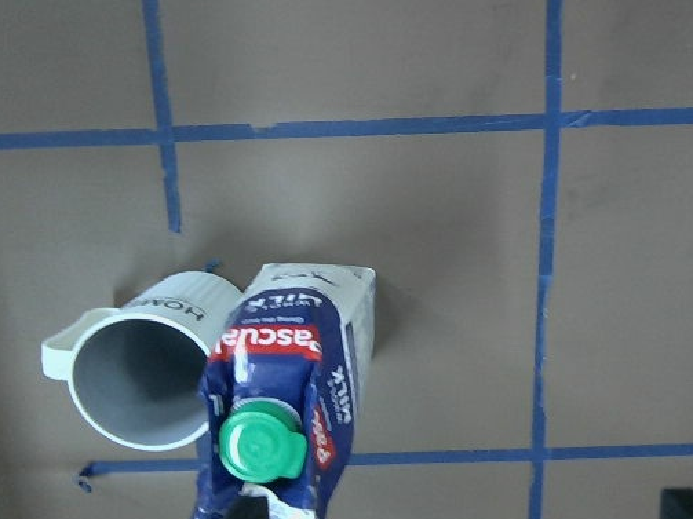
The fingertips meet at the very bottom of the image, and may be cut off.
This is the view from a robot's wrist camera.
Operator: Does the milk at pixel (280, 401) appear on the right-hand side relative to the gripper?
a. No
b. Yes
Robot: a.
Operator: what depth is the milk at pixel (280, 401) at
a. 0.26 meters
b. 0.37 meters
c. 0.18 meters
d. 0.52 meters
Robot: a.
